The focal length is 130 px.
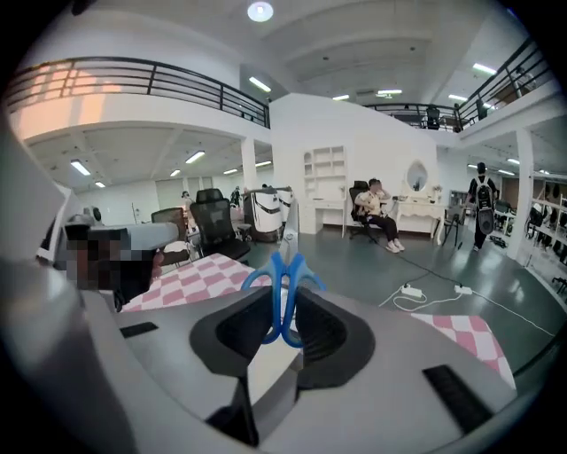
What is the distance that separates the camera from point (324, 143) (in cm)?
267.9

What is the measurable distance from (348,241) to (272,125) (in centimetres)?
350.4

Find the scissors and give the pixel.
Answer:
[283, 284]

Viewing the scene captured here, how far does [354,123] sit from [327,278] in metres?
2.989

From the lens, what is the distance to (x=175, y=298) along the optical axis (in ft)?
1.143

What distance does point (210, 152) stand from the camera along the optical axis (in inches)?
147.96

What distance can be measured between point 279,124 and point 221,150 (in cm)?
212.0

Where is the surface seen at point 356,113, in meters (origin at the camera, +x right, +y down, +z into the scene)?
(1.495, -2.271, 2.163)

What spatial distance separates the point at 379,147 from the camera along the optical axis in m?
2.147

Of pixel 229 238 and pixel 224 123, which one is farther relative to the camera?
pixel 224 123

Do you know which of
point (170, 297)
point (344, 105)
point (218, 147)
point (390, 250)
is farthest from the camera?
point (218, 147)

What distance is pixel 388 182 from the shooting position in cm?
222.8

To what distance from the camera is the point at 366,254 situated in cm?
186.2

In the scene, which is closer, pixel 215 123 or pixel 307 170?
pixel 215 123

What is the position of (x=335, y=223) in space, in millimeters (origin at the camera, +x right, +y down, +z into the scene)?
(1201, 16, 3104)

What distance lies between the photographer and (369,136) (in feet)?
7.155

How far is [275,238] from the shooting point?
2565 mm

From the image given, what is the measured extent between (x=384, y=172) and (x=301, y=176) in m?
1.842
